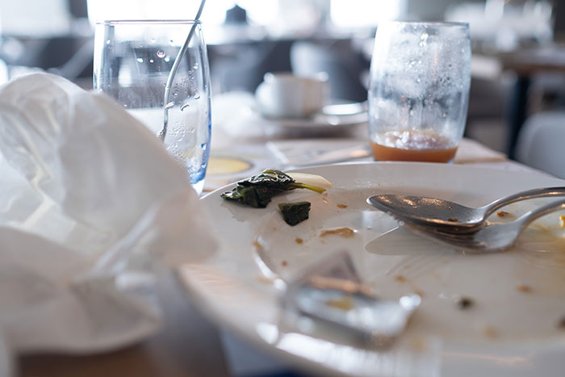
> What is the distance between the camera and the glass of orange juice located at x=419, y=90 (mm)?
636 millimeters
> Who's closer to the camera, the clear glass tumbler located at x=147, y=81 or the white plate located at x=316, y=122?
The clear glass tumbler
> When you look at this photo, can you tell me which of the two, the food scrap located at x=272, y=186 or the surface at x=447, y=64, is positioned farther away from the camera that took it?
The surface at x=447, y=64
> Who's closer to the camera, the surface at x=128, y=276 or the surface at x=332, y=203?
The surface at x=128, y=276
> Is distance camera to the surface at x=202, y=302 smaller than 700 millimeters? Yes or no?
Yes
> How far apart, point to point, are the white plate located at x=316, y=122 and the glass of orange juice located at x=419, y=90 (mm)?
190 millimeters
